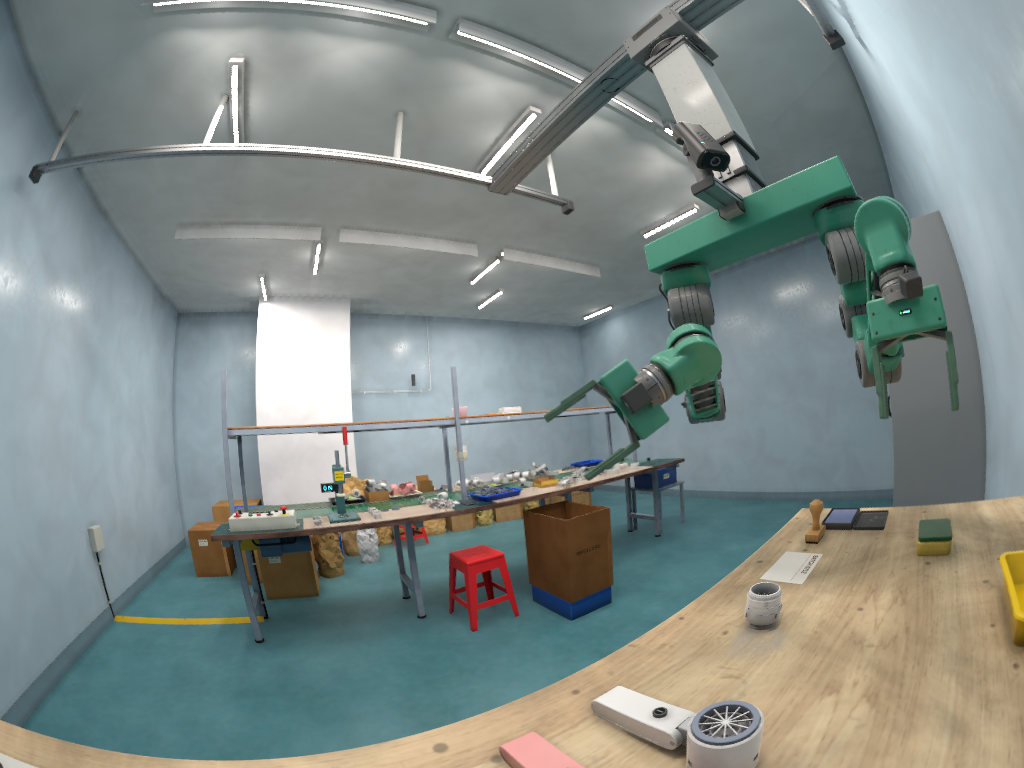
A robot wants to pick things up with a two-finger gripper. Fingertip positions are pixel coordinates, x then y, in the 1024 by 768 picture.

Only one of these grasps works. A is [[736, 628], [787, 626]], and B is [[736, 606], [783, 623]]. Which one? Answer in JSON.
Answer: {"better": "B", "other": "misses"}

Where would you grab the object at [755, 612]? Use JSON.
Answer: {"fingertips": [[739, 615], [786, 614]]}

